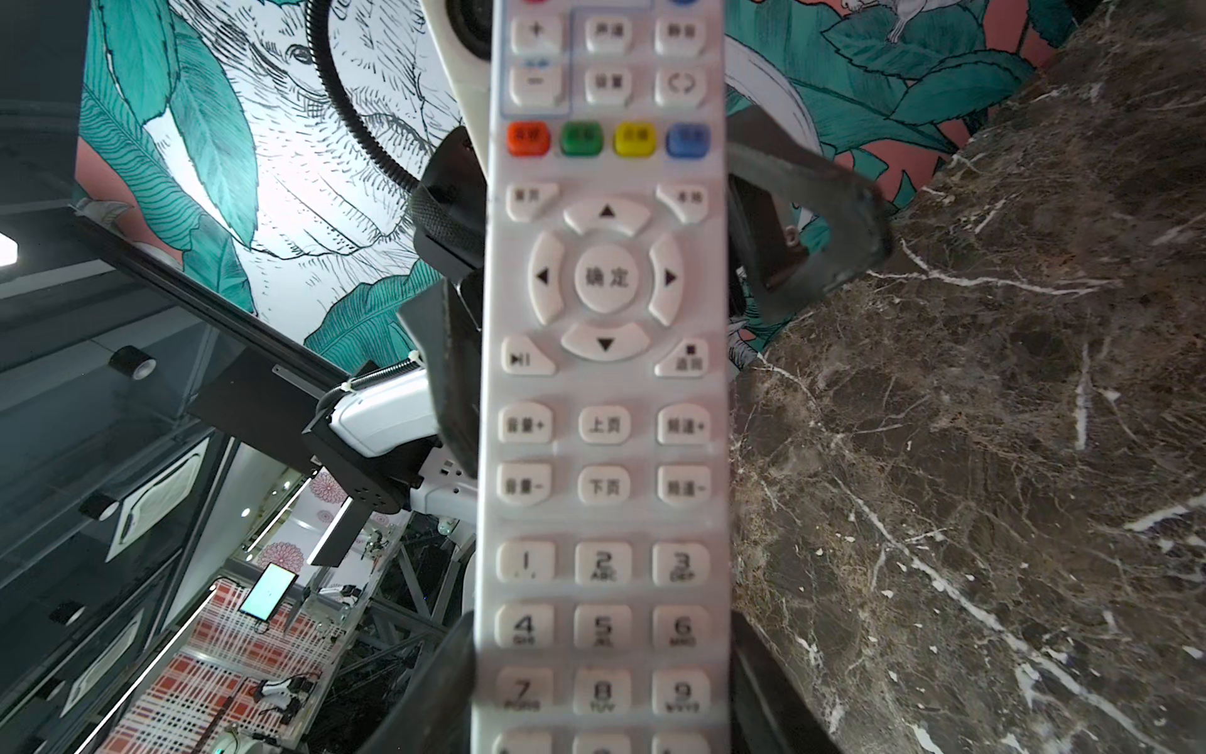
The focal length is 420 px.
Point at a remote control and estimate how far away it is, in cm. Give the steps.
Position in the image: (600, 624)
Edge pixels: (482, 376), (727, 377)
Span in the image = √((727 - 482)² + (377 - 376)²) = 245 px
Physical span ≈ 4.6 cm
Depth = focal length × physical span / span in the image = 420 × 4.6 / 245 = 7.9 cm
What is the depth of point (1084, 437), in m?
0.288
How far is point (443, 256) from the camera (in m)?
0.241
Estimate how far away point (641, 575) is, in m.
0.076
